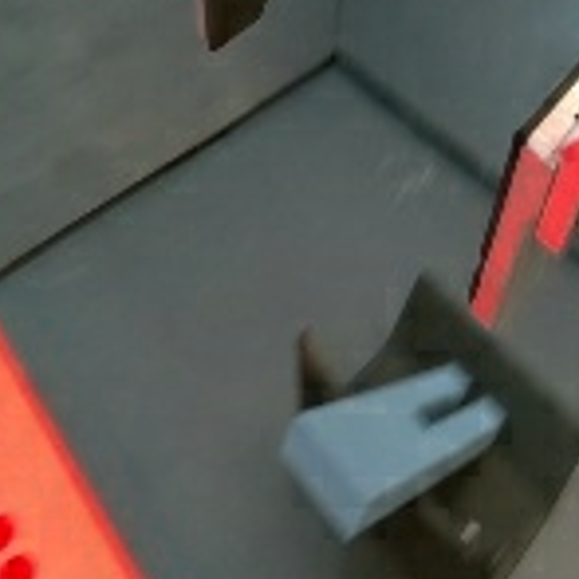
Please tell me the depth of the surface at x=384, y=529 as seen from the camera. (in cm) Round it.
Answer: approximately 32 centimetres
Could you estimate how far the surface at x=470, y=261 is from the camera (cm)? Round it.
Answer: approximately 44 centimetres
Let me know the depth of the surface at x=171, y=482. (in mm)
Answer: approximately 354 millimetres
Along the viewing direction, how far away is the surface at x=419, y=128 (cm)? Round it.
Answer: approximately 51 centimetres
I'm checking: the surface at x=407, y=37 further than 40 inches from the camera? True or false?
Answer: false
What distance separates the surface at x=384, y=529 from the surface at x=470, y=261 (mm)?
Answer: approximately 179 millimetres
